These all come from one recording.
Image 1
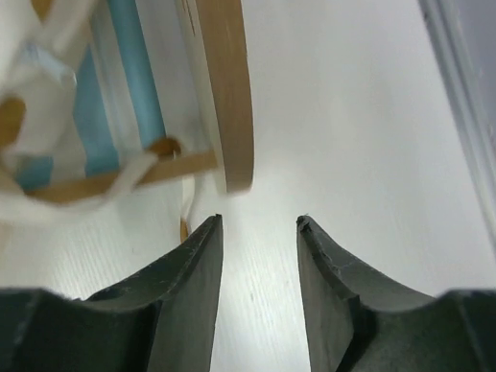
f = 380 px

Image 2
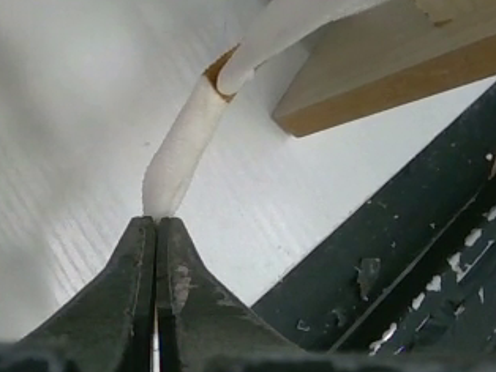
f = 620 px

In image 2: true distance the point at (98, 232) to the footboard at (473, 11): 126 mm
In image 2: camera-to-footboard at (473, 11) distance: 174 mm
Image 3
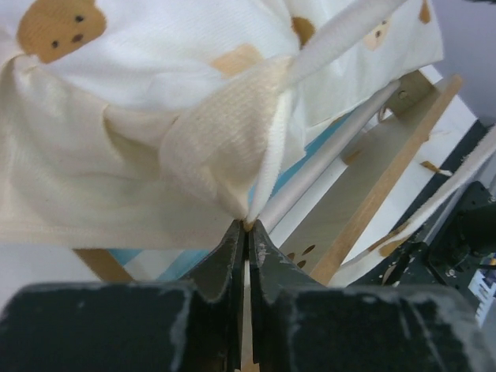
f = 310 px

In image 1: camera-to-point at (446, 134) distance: 349 mm
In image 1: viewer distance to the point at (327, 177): 335 mm
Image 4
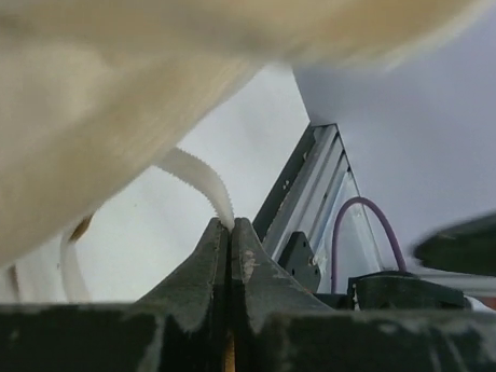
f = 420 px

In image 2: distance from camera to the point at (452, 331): 271 mm
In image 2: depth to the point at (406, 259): 276 mm
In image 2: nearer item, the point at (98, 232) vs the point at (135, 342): The point at (135, 342)
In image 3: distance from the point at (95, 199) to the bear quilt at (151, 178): 32 mm
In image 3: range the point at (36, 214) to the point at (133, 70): 85 mm
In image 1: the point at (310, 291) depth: 109 mm
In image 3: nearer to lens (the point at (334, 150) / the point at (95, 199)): The point at (95, 199)
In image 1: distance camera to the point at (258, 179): 328 mm
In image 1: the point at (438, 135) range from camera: 348 mm
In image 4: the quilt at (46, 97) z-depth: 80 mm
